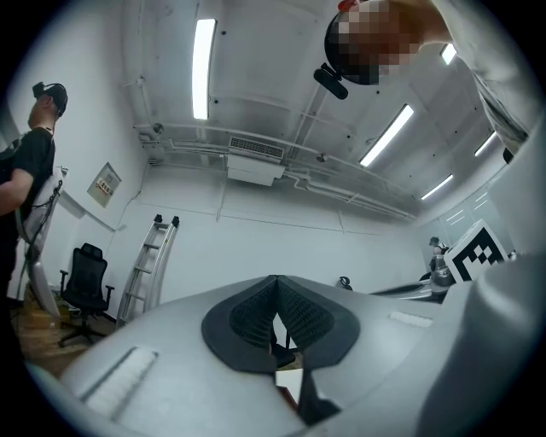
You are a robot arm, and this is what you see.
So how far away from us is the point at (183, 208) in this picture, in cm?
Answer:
The range from the camera to the point at (183, 208) is 659.9cm.
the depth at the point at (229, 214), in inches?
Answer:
The estimated depth of the point at (229, 214) from the camera is 288.4in.
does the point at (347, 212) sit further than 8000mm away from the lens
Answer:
yep
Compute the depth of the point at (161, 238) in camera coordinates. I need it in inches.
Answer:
The point at (161, 238) sits 215.0in from the camera.
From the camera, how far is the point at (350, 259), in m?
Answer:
The camera is separated from the point at (350, 259) by 8.151m.
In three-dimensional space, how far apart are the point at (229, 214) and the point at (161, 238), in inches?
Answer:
The segment joining the point at (229, 214) and the point at (161, 238) has a length of 159.1in.
